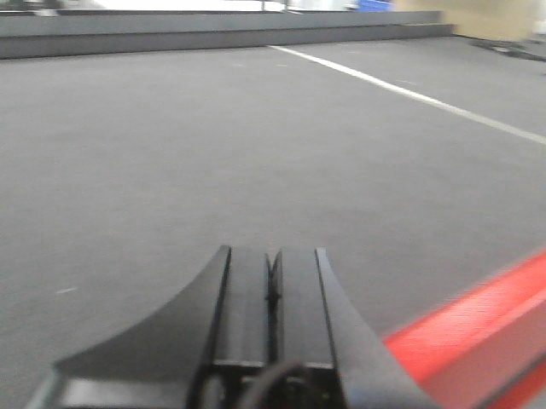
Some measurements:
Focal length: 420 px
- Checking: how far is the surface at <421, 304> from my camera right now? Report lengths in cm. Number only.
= 29.1
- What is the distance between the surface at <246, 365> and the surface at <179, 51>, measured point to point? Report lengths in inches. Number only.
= 41.5
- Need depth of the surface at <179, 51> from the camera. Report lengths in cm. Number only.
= 104.7
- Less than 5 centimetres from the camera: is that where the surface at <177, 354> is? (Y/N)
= N.
